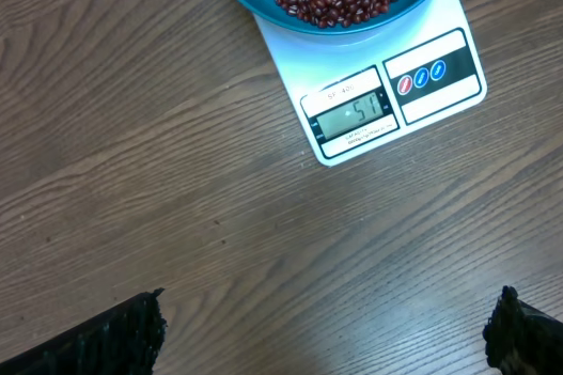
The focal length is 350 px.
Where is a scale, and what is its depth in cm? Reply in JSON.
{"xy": [377, 81], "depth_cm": 28.1}
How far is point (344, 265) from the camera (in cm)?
32.1
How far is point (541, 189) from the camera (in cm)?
30.7
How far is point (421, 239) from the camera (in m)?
0.32
